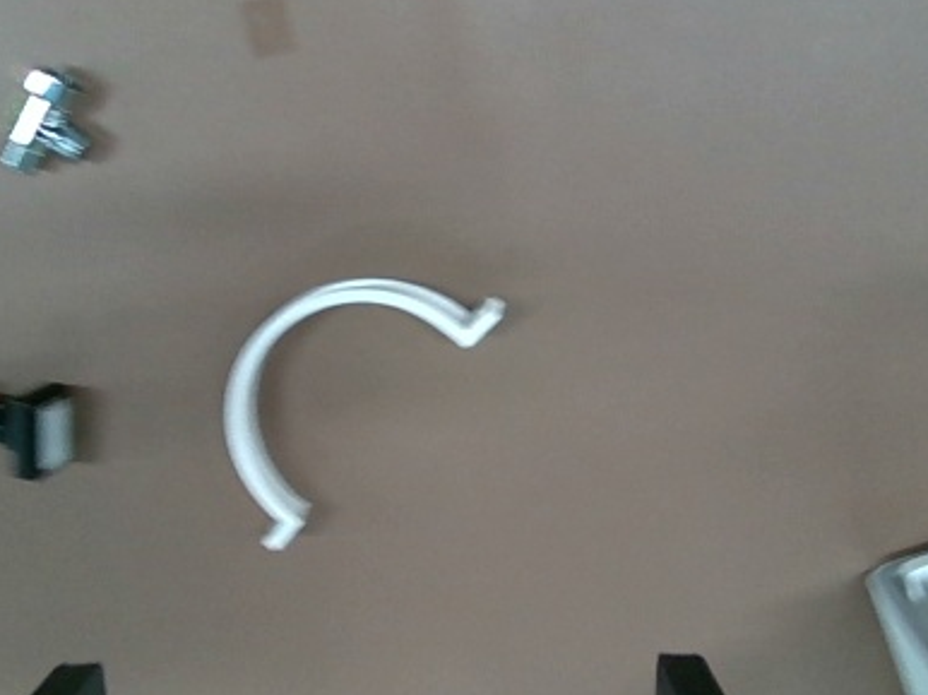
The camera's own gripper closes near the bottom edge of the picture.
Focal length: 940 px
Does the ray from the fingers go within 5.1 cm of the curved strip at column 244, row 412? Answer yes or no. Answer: no
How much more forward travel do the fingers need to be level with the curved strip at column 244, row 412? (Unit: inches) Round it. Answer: approximately 15 in
